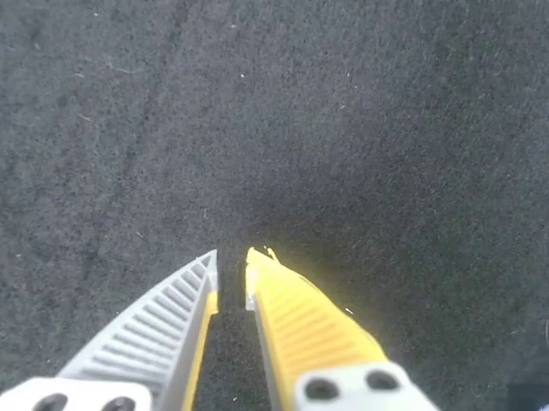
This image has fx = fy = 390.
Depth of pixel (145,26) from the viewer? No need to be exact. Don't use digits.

Thirteen centimetres

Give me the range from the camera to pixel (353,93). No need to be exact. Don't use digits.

Fourteen centimetres

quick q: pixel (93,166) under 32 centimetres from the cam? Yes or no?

Yes

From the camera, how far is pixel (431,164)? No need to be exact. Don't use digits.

Fifteen centimetres

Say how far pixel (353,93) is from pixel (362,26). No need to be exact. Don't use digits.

Two centimetres

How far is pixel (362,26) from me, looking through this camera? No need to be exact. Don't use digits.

Fourteen centimetres

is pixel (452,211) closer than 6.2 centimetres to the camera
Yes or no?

No

